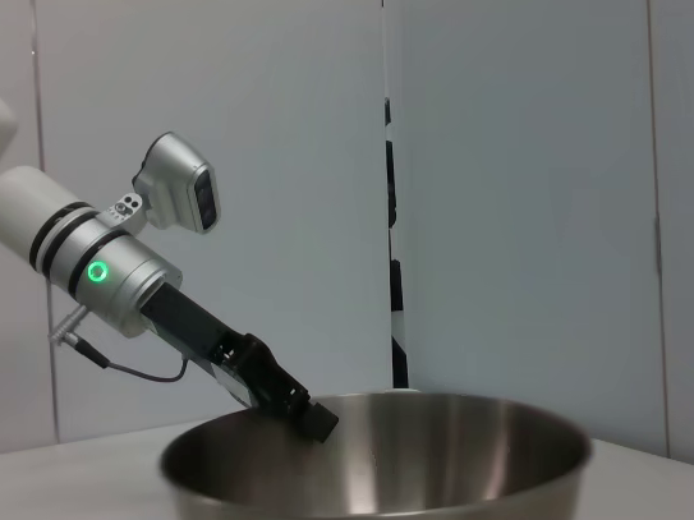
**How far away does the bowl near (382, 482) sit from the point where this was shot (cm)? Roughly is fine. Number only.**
50

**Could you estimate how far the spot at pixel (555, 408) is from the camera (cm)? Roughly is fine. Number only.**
79

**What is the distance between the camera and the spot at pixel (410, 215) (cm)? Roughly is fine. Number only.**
97

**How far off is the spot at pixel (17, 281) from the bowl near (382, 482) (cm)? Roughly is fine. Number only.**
46

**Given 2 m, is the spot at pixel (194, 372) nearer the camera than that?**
yes

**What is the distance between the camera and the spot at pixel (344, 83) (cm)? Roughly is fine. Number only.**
95

